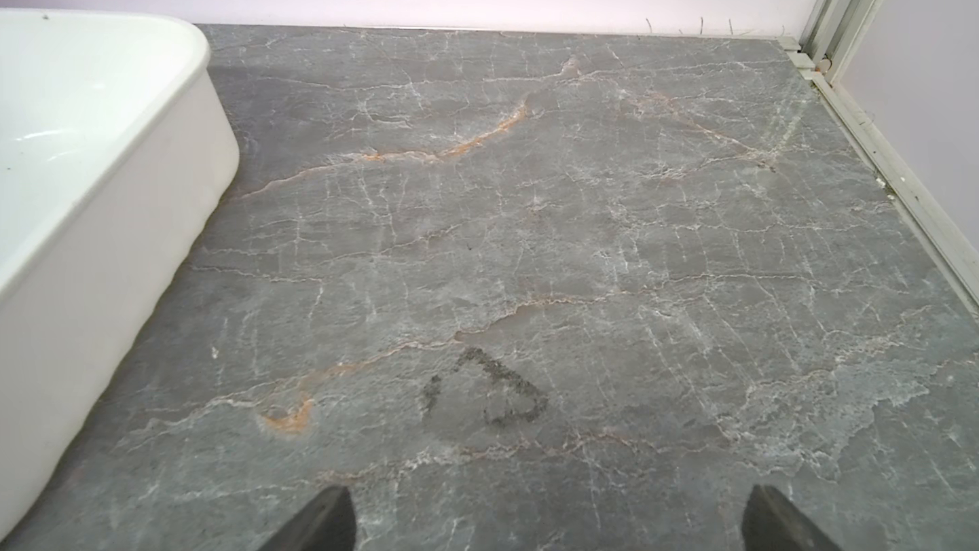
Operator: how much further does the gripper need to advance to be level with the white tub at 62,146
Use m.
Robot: Around 0.20 m to go.
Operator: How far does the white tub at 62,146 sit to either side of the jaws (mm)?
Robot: For the white tub at 62,146: 275 mm left.
